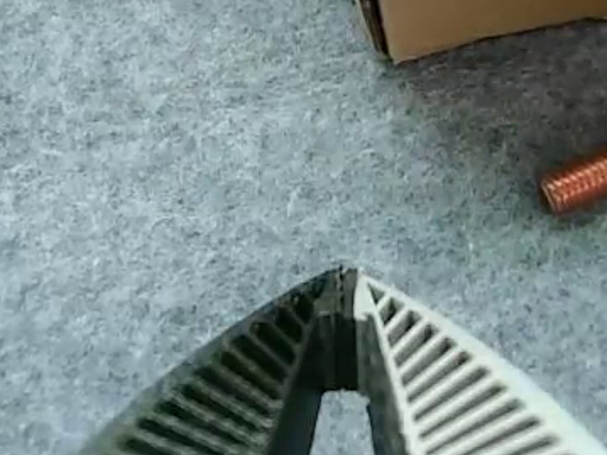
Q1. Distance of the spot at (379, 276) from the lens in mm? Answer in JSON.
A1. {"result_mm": 155}

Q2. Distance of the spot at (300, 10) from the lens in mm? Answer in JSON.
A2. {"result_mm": 179}

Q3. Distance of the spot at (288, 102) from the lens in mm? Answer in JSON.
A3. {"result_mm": 172}

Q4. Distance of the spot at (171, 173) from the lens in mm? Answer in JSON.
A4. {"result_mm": 172}

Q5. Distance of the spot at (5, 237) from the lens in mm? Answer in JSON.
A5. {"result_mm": 175}

